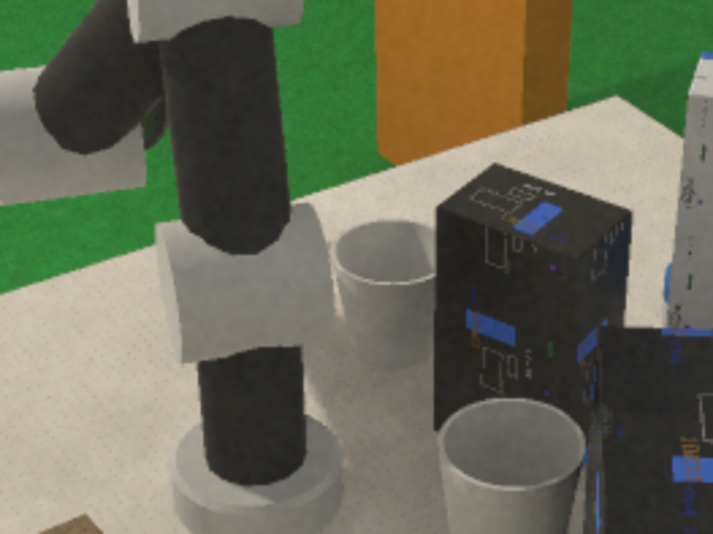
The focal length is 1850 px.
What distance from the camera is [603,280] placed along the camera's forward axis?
108.6 cm

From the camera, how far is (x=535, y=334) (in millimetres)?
1095

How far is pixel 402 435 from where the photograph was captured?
1.19 m

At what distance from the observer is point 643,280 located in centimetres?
133.2

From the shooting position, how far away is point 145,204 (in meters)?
2.91

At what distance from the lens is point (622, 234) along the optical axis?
1087 mm

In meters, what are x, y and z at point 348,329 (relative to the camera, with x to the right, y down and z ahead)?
(-0.005, 0.042, 1.252)

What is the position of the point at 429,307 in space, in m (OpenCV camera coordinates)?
(0.048, 0.027, 1.220)

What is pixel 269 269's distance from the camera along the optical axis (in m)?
1.01

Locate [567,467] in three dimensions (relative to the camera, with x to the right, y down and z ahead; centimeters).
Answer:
(11.9, 11.3, 103.0)

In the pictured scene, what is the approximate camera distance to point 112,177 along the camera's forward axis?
3.679 feet

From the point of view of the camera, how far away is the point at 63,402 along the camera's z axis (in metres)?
1.22
